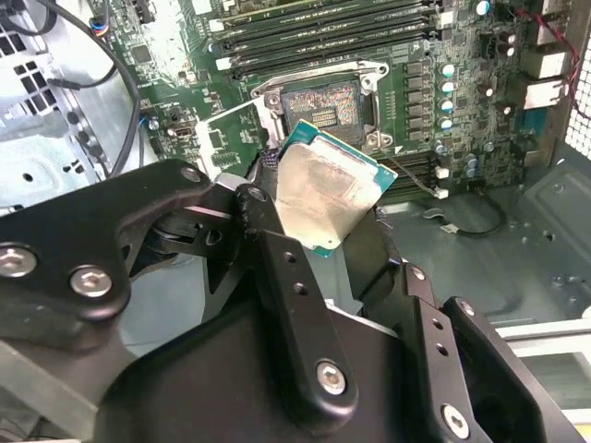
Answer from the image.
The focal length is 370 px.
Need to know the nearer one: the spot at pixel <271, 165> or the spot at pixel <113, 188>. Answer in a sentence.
Pretty sure it's the spot at pixel <113, 188>.
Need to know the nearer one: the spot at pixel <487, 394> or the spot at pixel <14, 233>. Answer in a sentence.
Pretty sure it's the spot at pixel <14, 233>.
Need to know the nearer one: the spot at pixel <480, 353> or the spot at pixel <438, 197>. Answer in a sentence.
Pretty sure it's the spot at pixel <480, 353>.
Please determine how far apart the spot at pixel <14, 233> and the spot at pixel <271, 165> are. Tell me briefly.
About 87mm apart.
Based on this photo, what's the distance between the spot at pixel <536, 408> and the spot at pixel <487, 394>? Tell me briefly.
roughly 12mm
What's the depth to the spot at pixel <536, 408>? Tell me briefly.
82mm, roughly.
